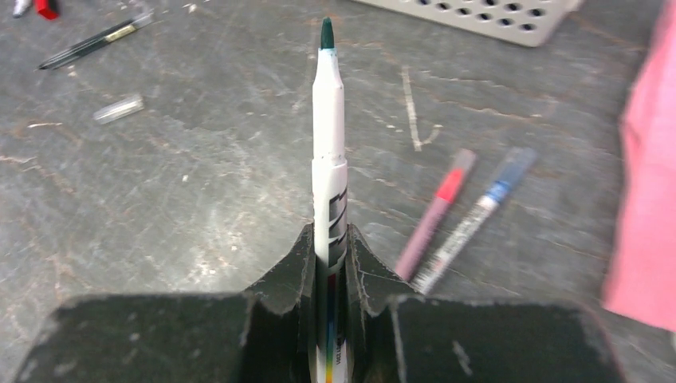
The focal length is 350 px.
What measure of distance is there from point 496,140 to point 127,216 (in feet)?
0.97

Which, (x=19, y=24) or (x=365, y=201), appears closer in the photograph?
(x=365, y=201)

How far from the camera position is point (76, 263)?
0.927 feet

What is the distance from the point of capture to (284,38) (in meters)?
0.29

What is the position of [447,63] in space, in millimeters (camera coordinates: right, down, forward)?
(85, -99, 263)

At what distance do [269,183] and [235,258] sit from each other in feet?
0.20

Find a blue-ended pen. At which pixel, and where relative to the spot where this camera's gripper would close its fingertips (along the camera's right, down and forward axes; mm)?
(474, 219), offset (94, 1, 81)

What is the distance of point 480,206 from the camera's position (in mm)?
232

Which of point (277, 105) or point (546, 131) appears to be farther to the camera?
point (277, 105)

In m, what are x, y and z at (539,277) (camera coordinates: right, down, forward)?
(0.134, 0.056, 0.227)

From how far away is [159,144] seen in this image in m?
0.29

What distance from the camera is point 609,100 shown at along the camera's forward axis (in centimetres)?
23.9

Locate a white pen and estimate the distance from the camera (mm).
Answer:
[328,135], 92 mm

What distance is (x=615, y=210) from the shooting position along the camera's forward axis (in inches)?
8.91

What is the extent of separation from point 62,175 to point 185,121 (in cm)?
12.2

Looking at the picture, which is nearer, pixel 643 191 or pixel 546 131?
pixel 643 191

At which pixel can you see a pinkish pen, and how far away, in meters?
(435, 215), 0.236 meters

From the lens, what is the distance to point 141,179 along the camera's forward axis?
28.7cm

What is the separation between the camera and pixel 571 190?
0.763ft

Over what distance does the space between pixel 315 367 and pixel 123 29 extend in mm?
343
